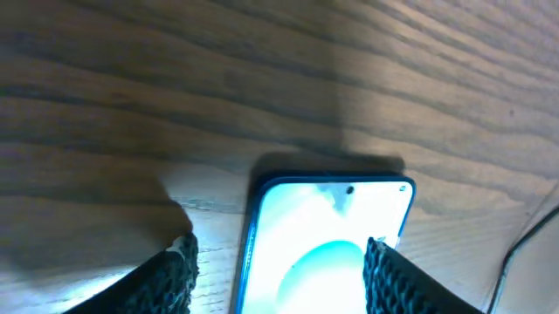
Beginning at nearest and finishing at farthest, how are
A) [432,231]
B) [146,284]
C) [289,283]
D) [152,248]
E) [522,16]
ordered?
[146,284] < [152,248] < [289,283] < [522,16] < [432,231]

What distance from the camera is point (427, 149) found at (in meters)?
0.134

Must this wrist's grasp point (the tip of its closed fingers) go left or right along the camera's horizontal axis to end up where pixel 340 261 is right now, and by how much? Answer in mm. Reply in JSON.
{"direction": "right", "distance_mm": 25}

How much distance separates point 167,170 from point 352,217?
7.1cm

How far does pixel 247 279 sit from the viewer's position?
0.102m

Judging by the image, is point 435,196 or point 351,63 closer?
point 351,63

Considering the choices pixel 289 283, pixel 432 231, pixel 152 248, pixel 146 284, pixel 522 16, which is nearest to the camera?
pixel 146 284

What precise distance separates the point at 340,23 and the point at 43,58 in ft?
0.264

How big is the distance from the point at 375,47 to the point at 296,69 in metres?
0.032

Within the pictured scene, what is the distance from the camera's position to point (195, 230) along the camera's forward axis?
94mm

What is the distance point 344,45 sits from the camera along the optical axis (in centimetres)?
9.5

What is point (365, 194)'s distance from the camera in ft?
0.363

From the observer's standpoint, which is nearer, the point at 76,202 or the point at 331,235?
the point at 76,202

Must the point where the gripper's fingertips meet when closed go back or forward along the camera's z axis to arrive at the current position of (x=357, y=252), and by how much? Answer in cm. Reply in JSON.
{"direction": "forward", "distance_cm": 2.6}

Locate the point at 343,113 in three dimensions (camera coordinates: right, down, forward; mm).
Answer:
(23, -16, 105)

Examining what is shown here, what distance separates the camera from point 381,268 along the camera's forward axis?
0.087 meters

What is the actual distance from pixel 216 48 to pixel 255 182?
4.5 cm

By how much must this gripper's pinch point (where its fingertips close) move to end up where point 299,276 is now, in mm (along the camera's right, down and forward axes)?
(8, 13, 16)

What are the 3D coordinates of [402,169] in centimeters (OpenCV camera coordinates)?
(5.5, 0.6, 13.1)

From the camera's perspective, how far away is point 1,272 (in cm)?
7.3

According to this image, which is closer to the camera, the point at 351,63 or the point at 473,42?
the point at 351,63

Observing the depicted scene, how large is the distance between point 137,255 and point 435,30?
0.135 meters

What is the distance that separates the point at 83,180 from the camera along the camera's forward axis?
0.074 meters

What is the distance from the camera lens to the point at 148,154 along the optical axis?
7.9 cm

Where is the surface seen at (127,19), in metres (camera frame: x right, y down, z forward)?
(-0.037, -0.033, 0.067)

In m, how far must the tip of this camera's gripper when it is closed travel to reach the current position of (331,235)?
0.025

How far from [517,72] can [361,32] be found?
0.107 m
